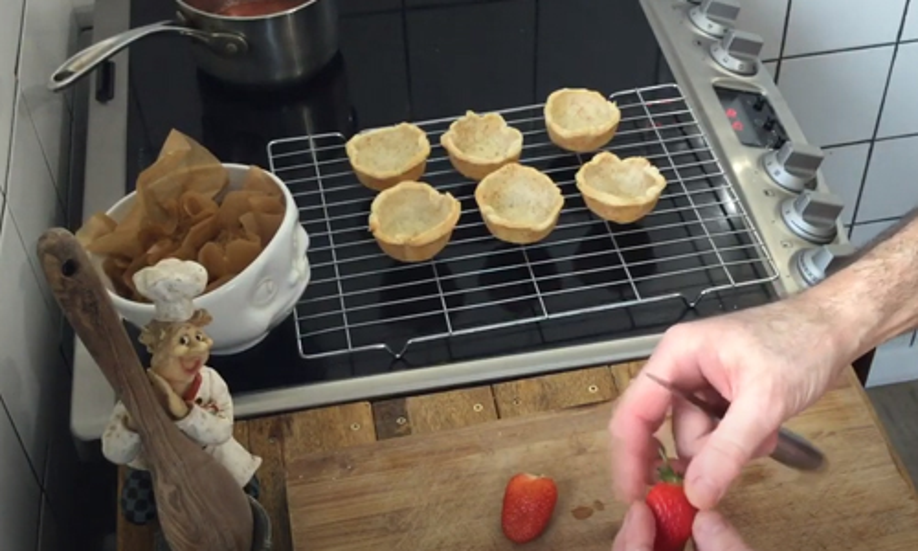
Report the depth value at the figurine chef hat @ <171, 287>. (Unit: m) A rough figure will do.
1.2 meters
Report the depth value at the white ceramic bowl @ <245, 289>. (Unit: m) A rough figure will do.
1.4 meters
Report the depth value at the baked tart case @ <414, 221>. (Unit: m) A rough figure will do.
1.6 meters
